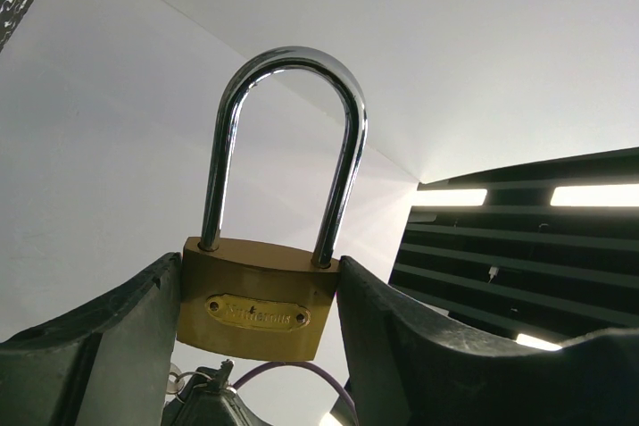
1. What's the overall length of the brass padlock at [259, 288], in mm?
Around 108 mm.
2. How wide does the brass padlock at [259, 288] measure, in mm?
Around 47 mm.
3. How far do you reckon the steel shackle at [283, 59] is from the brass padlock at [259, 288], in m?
Around 0.074 m.
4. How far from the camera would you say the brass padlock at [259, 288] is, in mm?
Around 133 mm.
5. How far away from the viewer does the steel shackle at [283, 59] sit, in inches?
Around 4.4 in.
